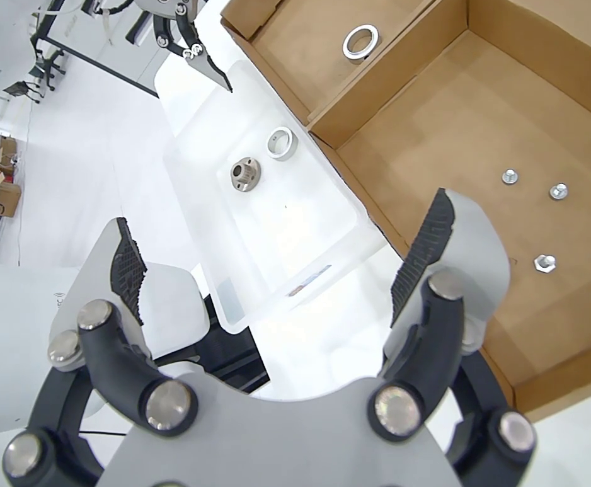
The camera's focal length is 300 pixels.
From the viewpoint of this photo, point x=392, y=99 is 34.9 centimeters away.
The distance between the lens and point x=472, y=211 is 8.8 centimeters.
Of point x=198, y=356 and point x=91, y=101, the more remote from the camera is point x=91, y=101.
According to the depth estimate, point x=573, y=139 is 25.1 centimeters from the camera.
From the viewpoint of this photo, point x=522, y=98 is 27.5 centimeters away.
